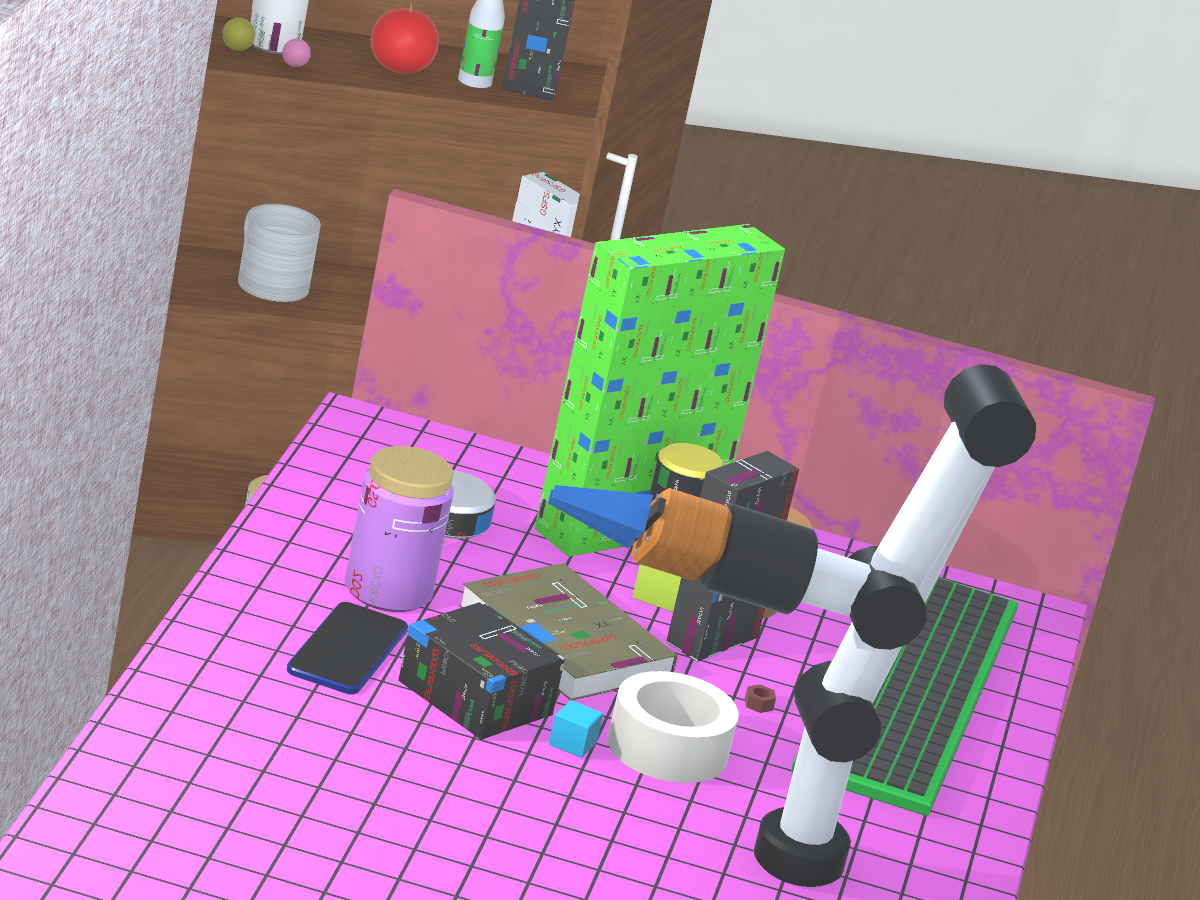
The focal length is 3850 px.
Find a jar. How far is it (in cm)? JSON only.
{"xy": [400, 529], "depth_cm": 353.6}
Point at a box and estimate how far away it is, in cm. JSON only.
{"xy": [658, 362], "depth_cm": 368.9}
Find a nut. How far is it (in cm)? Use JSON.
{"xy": [760, 698], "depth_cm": 354.5}
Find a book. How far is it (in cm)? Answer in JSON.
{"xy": [574, 627], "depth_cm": 357.3}
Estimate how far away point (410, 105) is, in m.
4.826
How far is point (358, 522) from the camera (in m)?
3.565
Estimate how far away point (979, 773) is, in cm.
352.9
